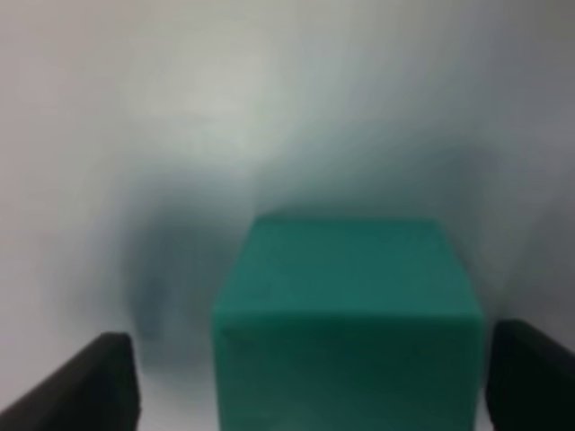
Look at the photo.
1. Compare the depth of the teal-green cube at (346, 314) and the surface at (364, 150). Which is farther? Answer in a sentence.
Depth comparison of the teal-green cube at (346, 314) and the surface at (364, 150): the farther is the surface at (364, 150).
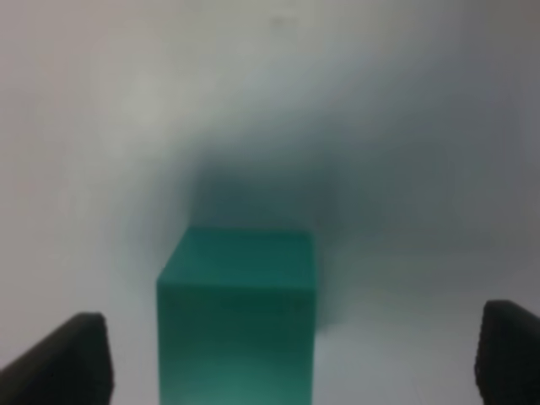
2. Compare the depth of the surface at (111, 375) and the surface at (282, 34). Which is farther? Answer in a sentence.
Depth comparison of the surface at (111, 375) and the surface at (282, 34): the farther is the surface at (282, 34).
